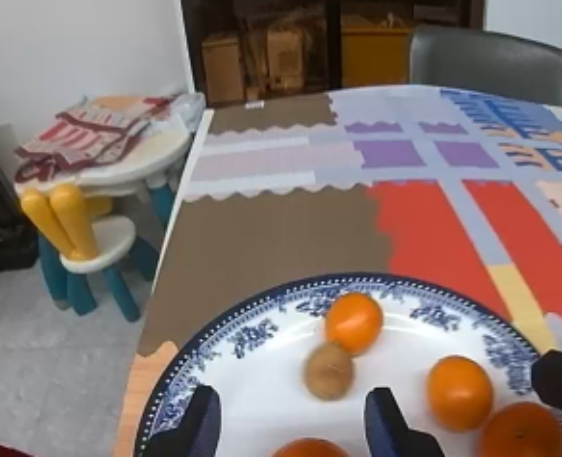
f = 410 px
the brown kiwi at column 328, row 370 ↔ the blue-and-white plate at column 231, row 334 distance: 0.06m
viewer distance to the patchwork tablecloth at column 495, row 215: 0.31m
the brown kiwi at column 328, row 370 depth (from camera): 0.18m
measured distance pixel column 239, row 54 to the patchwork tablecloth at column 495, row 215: 1.06m
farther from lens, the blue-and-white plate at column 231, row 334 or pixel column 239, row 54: pixel column 239, row 54
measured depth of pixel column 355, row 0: 1.09m
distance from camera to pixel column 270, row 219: 0.33m
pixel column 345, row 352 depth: 0.19m
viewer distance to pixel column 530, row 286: 0.24m
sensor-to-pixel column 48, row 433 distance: 0.90m
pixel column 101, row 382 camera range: 1.05m
